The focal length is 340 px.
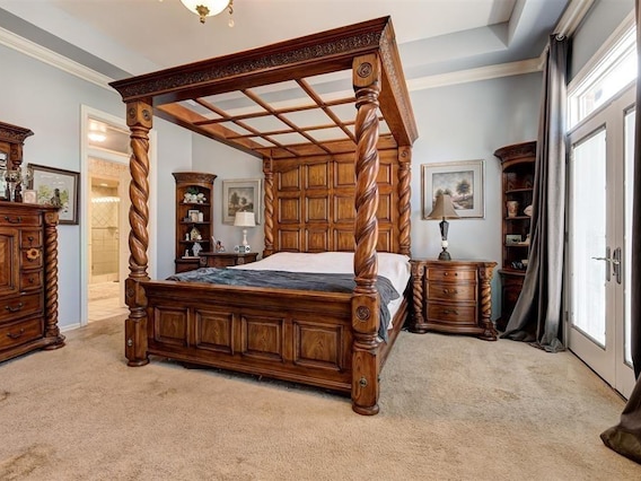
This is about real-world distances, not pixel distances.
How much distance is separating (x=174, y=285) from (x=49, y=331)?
1717mm

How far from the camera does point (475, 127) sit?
443 centimetres

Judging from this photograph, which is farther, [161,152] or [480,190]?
[161,152]

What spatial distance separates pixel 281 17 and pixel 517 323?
165 inches

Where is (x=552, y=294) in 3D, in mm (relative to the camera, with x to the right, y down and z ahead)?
(2260, 524, 3446)

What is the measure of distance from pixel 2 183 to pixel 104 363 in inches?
78.3

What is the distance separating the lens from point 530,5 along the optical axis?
10.5ft

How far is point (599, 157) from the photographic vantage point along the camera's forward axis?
9.65 ft

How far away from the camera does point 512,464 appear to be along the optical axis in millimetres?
1710

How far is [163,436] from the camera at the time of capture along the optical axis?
1.86 metres

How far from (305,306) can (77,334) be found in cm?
309

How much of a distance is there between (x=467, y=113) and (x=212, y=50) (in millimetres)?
3389

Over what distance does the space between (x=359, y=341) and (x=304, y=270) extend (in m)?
1.70

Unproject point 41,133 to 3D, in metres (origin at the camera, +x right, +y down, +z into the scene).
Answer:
(-3.15, -1.20, 3.73)

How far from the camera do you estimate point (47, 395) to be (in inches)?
91.2

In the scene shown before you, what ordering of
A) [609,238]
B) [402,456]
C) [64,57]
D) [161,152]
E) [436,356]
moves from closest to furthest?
[402,456]
[609,238]
[436,356]
[64,57]
[161,152]

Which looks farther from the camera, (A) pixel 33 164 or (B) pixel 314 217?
(B) pixel 314 217

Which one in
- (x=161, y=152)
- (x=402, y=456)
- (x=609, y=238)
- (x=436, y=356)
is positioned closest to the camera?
(x=402, y=456)

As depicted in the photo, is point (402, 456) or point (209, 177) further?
point (209, 177)

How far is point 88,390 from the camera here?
7.88ft

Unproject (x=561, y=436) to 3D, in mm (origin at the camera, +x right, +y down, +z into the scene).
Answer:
(1340, 1092, 1969)

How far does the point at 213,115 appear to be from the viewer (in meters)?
5.28

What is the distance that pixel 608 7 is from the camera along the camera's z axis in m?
2.72
